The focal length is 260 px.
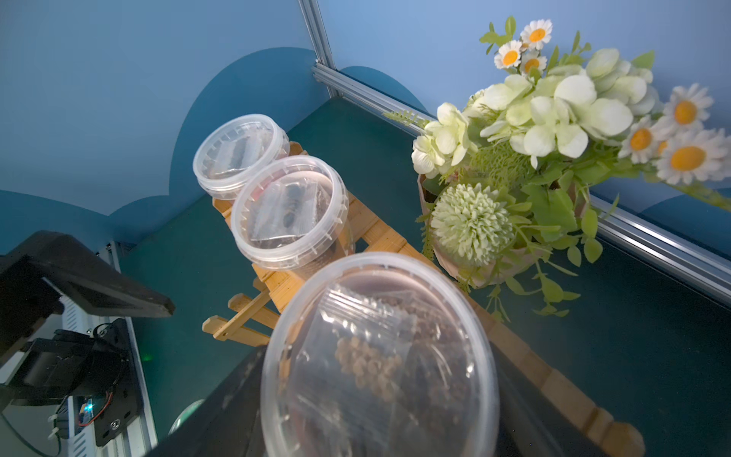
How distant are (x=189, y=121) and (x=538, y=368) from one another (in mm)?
754

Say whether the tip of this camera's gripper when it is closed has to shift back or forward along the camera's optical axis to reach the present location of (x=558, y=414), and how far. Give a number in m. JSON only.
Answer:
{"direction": "back", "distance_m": 0.037}

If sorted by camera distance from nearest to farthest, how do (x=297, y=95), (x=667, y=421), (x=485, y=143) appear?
(x=485, y=143) < (x=667, y=421) < (x=297, y=95)

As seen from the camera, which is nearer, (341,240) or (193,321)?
(341,240)

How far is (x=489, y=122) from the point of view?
0.224 metres

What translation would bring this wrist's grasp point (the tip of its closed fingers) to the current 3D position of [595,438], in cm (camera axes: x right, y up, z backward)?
(10.8, -4.8, -2.6)

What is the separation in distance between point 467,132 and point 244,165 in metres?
0.171

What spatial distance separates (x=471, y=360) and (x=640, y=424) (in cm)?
44.0

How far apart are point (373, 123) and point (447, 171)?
0.522 m

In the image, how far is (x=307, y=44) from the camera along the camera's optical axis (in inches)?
27.28

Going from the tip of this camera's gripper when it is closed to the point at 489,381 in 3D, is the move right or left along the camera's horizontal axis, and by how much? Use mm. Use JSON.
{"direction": "right", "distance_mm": 34}

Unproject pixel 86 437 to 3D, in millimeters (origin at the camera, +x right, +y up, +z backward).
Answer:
(-468, -349, -429)

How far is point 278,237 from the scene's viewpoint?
0.143m

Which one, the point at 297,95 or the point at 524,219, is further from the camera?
the point at 297,95

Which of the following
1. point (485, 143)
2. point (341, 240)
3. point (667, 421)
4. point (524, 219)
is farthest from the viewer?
point (667, 421)

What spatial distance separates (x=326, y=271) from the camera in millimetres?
92

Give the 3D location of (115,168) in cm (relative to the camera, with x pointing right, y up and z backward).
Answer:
(-55.8, 9.4, -56.7)

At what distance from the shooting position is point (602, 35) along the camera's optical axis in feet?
0.960

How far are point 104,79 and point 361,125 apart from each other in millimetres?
541

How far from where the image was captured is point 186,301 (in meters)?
0.531

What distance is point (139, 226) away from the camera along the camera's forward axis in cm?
66.0

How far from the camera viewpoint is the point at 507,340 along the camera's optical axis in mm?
148

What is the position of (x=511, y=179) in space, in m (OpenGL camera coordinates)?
(0.123, 0.027, -0.215)

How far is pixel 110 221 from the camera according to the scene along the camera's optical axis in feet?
2.012

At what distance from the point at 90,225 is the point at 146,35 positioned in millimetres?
420

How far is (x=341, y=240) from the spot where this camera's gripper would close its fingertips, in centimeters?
7.5

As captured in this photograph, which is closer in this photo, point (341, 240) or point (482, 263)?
point (341, 240)
